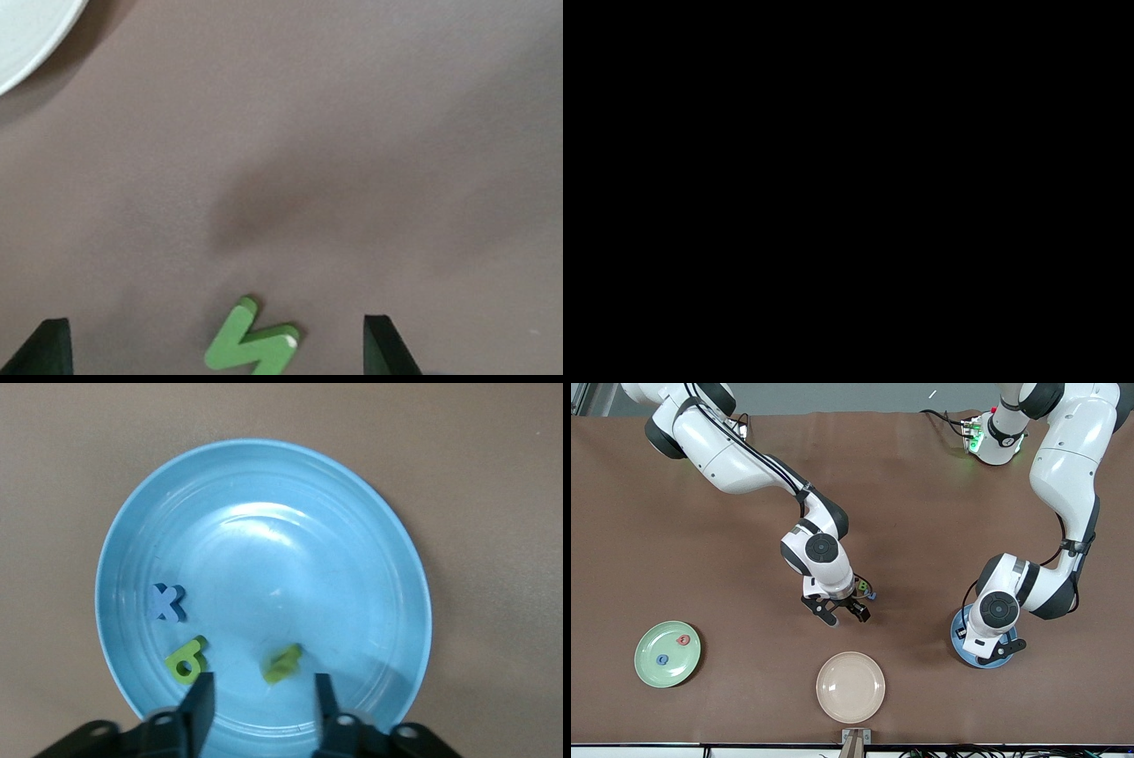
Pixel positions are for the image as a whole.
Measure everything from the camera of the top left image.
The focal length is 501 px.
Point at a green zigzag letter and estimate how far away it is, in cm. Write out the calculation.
Pixel: (254, 346)
Edges: (222, 327), (284, 369)
Apparent size = sqrt((284 - 222)**2 + (369 - 327)**2) = 75 px
Real size ~ 2.9 cm
Distance from the camera = focal length * real size / apparent size = 501 * 2.9 / 75 = 19.4 cm
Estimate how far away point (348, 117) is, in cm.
19.0
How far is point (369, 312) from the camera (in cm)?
19.6
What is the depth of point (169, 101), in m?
0.205
